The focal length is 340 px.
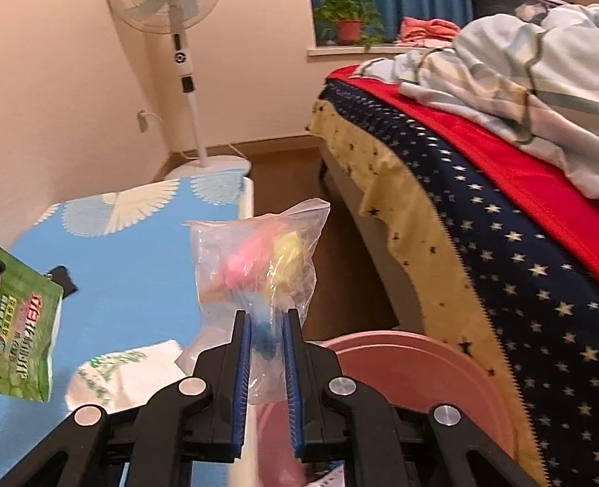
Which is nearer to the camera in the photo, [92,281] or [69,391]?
[69,391]

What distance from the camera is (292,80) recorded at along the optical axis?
4.848 feet

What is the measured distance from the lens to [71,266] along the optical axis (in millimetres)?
440

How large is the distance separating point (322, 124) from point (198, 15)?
647 mm

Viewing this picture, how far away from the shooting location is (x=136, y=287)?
39.1cm

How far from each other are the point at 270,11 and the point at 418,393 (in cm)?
153.6

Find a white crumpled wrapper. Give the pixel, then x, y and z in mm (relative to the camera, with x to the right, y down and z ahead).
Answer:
(122, 368), at (-154, 112, 258)

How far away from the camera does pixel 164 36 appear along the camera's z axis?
1.262 m

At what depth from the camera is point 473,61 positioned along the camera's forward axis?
18.27 inches

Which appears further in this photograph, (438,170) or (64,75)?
(64,75)

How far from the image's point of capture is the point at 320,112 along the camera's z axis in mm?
1106

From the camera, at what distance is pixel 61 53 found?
635mm

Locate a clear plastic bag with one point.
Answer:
[261,258]

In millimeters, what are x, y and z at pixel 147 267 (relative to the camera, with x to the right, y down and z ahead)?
(-203, 33, 425)

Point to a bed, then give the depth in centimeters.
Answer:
[543, 263], 21.7 centimeters

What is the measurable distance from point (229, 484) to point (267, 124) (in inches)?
62.35

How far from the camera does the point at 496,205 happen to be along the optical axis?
281 mm

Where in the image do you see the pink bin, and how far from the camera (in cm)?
(404, 374), 36.1 cm

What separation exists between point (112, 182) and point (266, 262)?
1030mm

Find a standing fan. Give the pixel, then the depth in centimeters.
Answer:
[177,14], 102.1 centimeters

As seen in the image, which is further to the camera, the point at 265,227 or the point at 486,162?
the point at 486,162

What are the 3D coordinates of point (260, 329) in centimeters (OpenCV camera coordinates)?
(-1.5, 3.3, 12.9)
